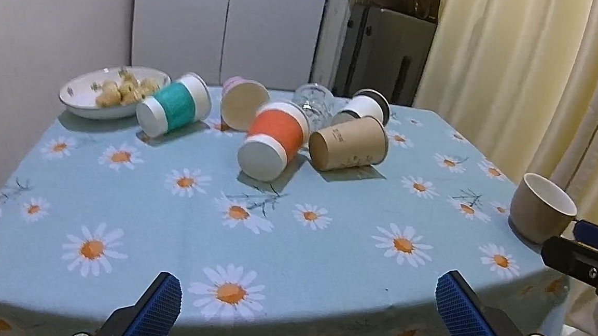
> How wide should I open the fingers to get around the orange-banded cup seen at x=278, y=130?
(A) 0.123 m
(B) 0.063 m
B
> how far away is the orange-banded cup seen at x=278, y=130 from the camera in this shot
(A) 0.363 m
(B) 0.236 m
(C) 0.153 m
A
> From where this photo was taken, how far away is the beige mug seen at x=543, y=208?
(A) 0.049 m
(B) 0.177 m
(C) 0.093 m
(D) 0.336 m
D
